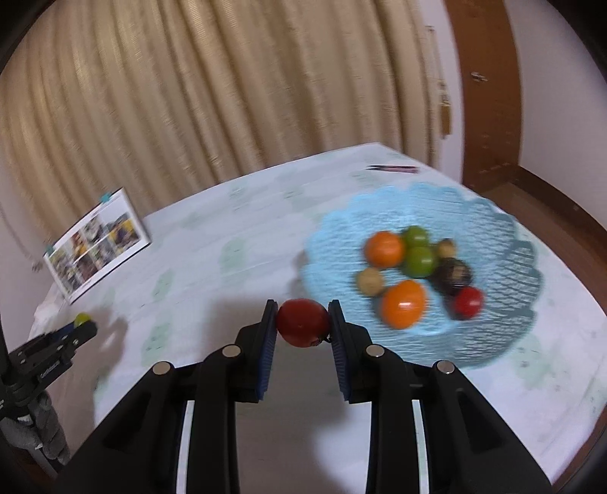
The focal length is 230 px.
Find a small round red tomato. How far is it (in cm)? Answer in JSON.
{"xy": [302, 321], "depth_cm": 10.4}
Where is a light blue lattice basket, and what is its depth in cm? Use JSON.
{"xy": [489, 330], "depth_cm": 12.8}
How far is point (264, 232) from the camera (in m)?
0.345
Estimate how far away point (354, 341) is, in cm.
8.5
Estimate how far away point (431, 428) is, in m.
0.048
